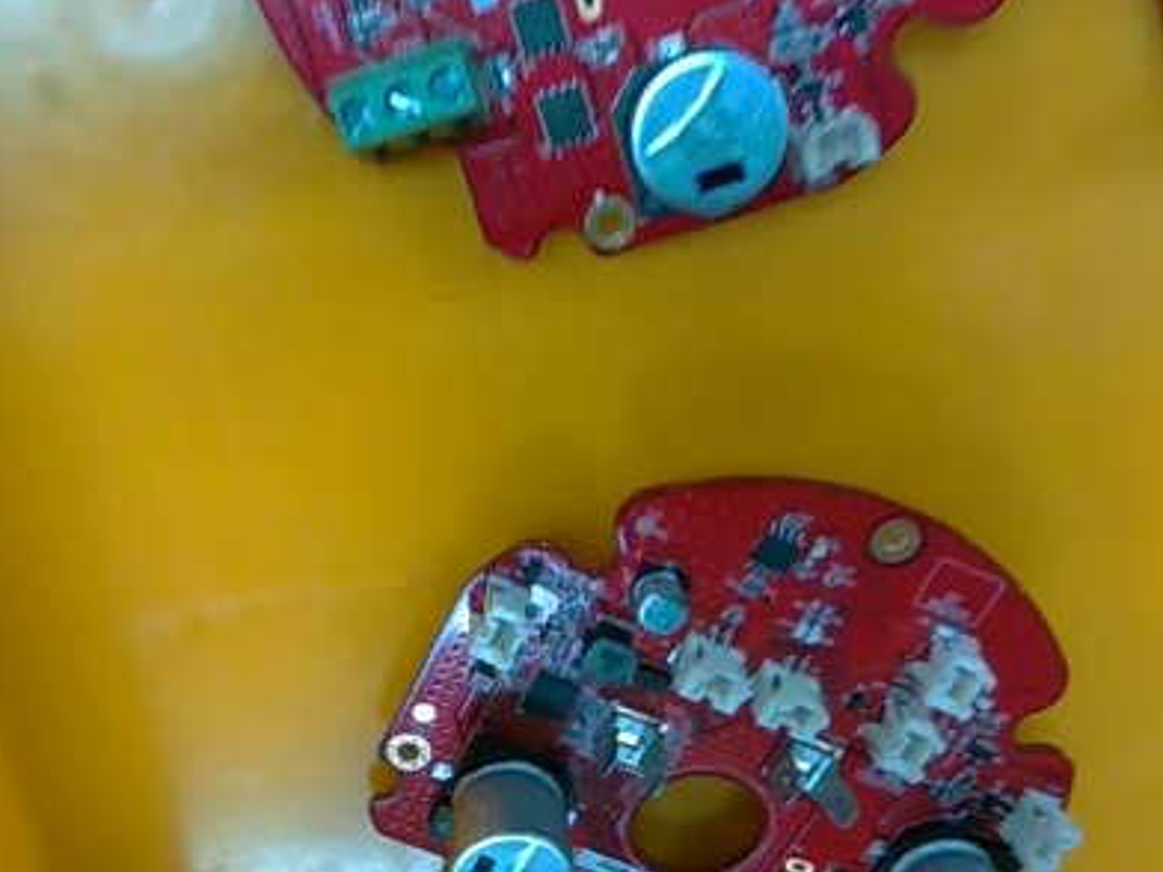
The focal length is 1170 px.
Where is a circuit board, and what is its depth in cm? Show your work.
Position in the image: (719, 790)
Opposite edges: (393, 765), (1012, 730)
Size in the image = sqrt((1012 - 393)**2 + (765 - 730)**2) = 620 px
Real size ~ 8.4 cm
Depth = focal length * real size / size in the image = 1170 * 8.4 / 620 = 15.9 cm
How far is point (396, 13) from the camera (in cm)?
13.5
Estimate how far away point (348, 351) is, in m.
0.151
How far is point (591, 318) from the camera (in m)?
0.151
